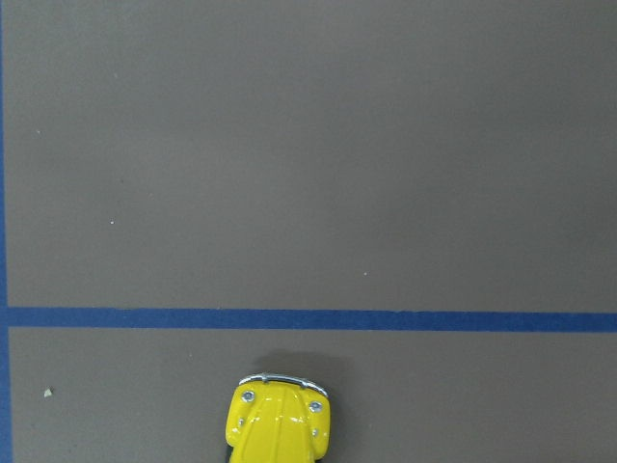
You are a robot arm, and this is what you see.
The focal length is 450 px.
(1) Estimate how far from the lens the spot at pixel (266,394) is.
Solution: Approximately 209 mm.
(2) How far away from the viewer does the spot at pixel (113,234) sit?
Solution: Approximately 223 mm.
(3) Is the separation between the spot at pixel (328,270) and the camera under 500 mm?
Solution: Yes.
